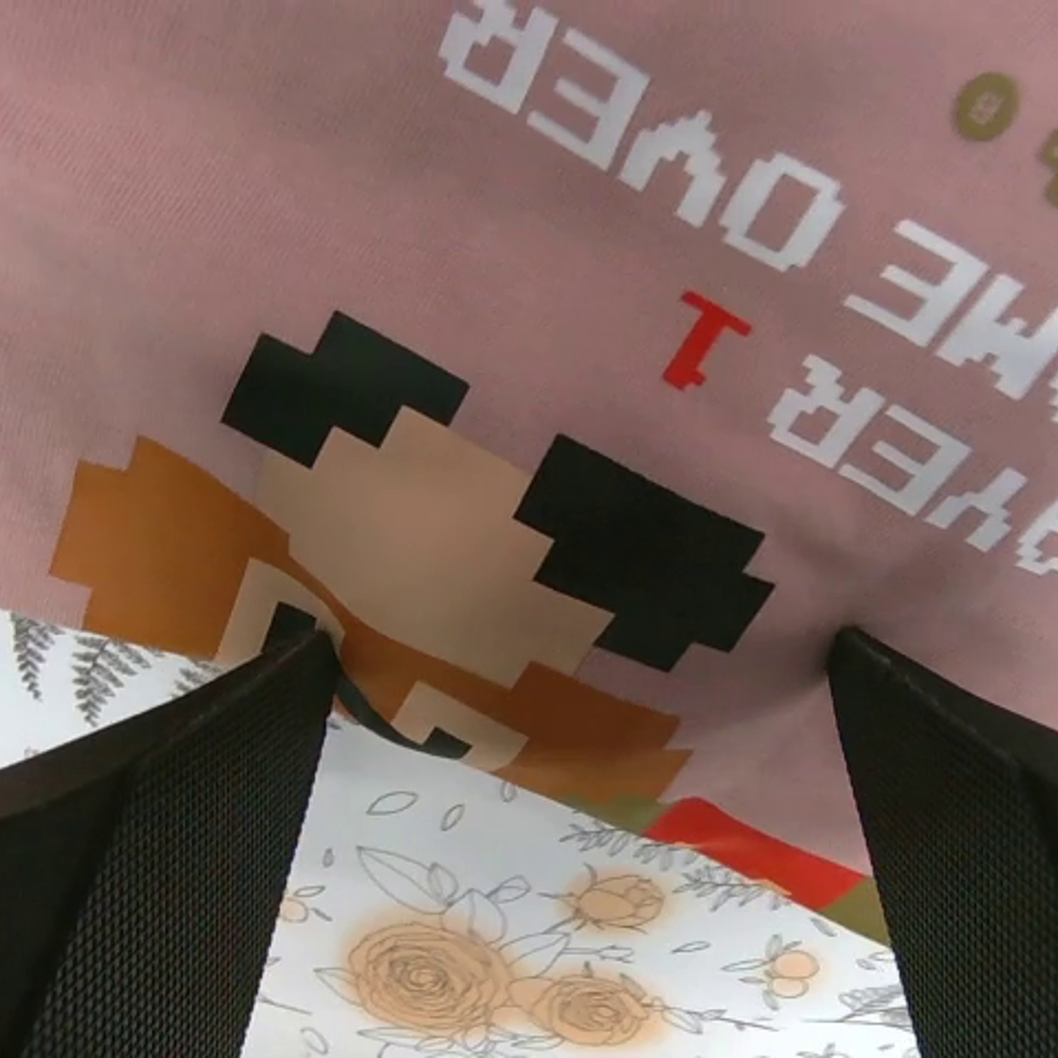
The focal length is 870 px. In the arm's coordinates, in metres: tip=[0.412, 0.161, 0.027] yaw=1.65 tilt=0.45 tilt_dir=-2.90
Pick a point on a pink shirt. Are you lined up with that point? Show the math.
Pink shirt: at (217, 221)
Spot straight below the gripper: (581, 650)
Error right in the picture ≈ -0.048 m
Error up in the picture ≈ 0.070 m
Picture right, in the arm's axes = (cos(yaw), sin(yaw)) = (cos(1.65), sin(1.65)) = (-0.079, 0.997)
Picture up, in the arm's axes = (-sin(yaw), cos(yaw)) = (-0.997, -0.079)
Move = error right × picture right + error up × picture up = -0.048 × (-0.079, 0.997) + 0.070 × (-0.997, -0.079) = (-0.066, -0.053) m
Goal = tip + move = (0.412, 0.161) + (-0.066, -0.053) = (0.346, 0.108) m
Length of the move = √((-0.066)² + (-0.053)²) = 0.085 m
Lined up (within 0.02 m)? 0.085 ≥ 0.02, so no
